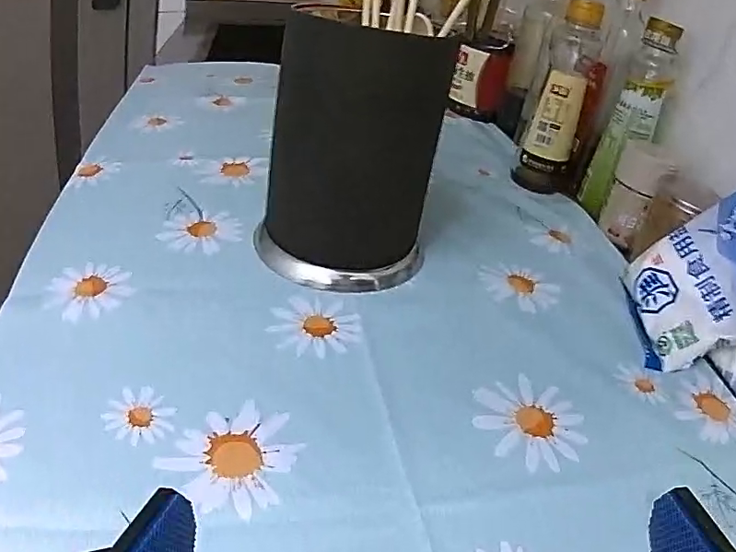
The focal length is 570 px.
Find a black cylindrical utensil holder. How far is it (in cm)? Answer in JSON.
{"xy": [354, 153], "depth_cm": 31.0}
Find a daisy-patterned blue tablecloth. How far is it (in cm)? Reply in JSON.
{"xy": [388, 439], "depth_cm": 27.2}
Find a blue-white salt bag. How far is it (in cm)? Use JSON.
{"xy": [726, 274], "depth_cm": 36.6}
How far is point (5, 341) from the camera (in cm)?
25.9
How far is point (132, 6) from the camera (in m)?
0.998
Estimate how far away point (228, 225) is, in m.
0.394
